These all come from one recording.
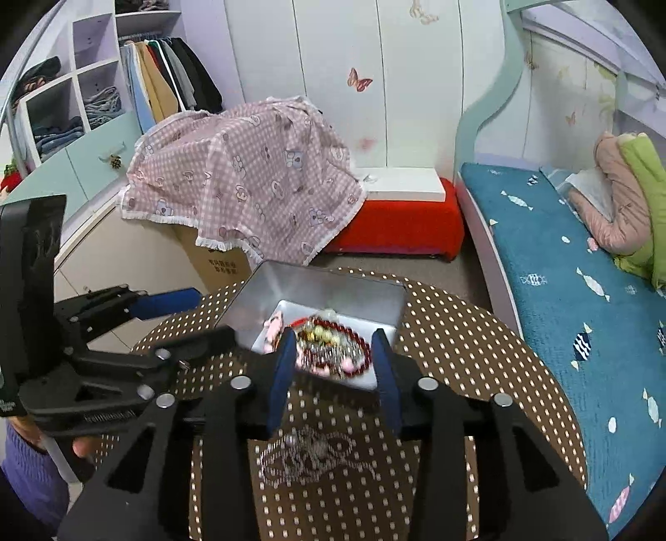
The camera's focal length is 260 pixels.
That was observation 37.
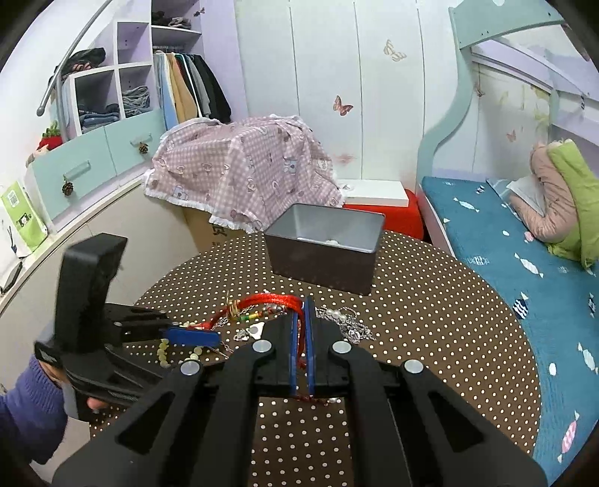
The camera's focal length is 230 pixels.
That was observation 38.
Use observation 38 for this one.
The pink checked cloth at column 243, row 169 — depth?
about 0.792 m
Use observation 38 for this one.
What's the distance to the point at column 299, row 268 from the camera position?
about 0.299 m
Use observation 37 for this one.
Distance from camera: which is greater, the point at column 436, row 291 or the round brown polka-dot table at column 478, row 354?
the point at column 436, row 291
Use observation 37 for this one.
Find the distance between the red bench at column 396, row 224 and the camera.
about 1.155 m
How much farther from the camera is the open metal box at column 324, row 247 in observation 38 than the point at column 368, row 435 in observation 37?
0.082 m
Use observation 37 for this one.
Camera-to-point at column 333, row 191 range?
about 1.094 m
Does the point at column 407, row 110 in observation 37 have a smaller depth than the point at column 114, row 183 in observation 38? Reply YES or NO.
NO
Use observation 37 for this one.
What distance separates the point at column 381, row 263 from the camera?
about 1.322 m
